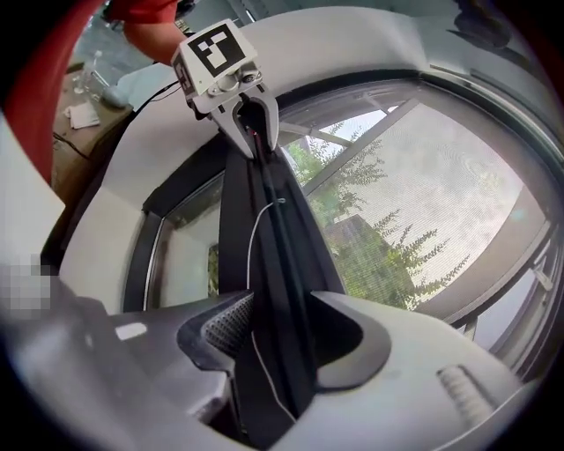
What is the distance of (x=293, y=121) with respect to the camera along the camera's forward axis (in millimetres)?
363

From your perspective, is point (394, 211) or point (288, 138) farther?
point (288, 138)

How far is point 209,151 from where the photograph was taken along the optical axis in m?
0.405

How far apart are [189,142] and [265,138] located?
357 mm

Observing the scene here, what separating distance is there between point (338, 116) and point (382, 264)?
1.745 ft

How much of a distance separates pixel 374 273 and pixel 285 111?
0.566 meters

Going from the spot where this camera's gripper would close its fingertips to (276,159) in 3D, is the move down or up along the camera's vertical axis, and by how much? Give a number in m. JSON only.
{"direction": "up", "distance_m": 0.136}

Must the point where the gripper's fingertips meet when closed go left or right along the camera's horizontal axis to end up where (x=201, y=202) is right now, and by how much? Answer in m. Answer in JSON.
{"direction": "left", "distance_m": 0.361}

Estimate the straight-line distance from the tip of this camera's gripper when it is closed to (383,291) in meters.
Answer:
0.411

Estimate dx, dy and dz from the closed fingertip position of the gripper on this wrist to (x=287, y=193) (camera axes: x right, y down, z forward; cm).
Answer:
(1.4, -8.5, 2.4)

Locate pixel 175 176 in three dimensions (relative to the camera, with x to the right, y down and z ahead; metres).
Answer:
(-0.423, -0.197, 0.439)

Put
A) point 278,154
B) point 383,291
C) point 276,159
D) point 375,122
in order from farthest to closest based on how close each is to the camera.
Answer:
point 375,122 > point 383,291 > point 278,154 > point 276,159

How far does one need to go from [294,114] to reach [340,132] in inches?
8.62

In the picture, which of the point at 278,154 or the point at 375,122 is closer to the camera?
the point at 278,154

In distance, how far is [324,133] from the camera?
42.5cm

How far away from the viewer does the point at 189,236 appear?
674mm

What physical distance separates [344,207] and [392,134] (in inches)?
14.71

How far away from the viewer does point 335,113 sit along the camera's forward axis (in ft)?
1.219

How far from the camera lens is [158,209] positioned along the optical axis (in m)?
0.532

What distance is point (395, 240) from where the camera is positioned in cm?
33.5

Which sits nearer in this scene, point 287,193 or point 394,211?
point 287,193

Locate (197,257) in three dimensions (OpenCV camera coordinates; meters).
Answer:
(-0.429, 0.166, 0.616)

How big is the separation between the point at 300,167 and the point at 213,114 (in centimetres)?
45.2

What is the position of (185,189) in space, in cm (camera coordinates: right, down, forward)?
(-41.5, -15.6, 50.0)

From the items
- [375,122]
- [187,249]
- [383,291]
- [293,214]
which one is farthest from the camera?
[187,249]

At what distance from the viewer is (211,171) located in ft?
1.534

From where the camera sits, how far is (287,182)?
135 mm
